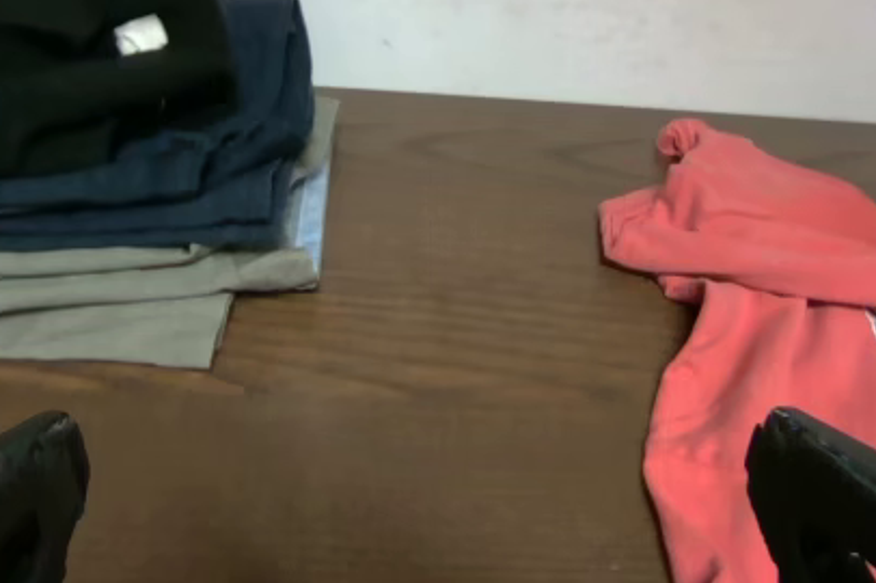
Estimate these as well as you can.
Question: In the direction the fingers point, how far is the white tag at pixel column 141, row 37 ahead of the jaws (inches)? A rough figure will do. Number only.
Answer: 14

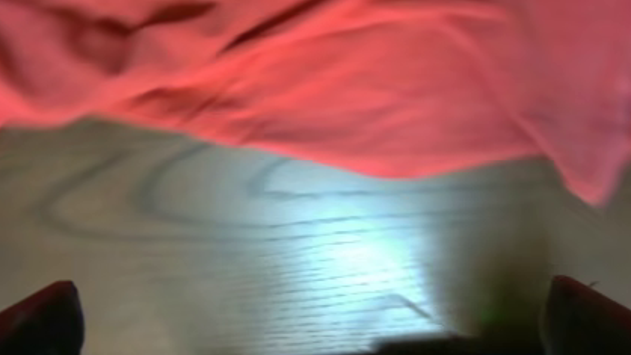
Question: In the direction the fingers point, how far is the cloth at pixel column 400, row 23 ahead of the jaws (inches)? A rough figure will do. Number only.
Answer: 10

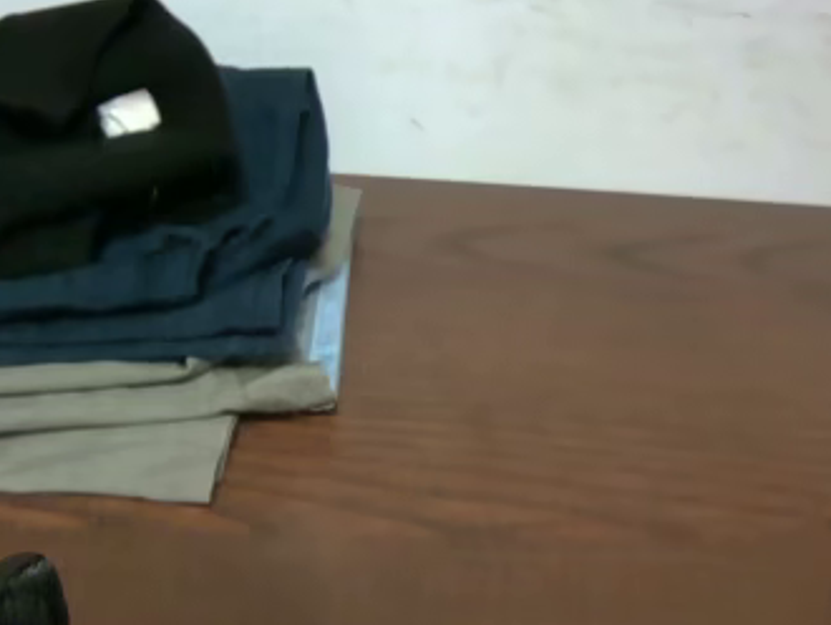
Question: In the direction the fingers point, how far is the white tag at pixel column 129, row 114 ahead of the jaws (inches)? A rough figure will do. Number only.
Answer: 14

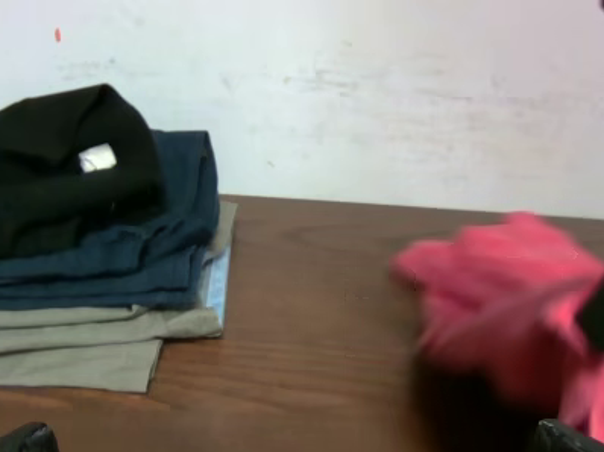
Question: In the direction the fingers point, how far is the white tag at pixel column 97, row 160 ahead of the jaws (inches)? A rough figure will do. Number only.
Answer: 14

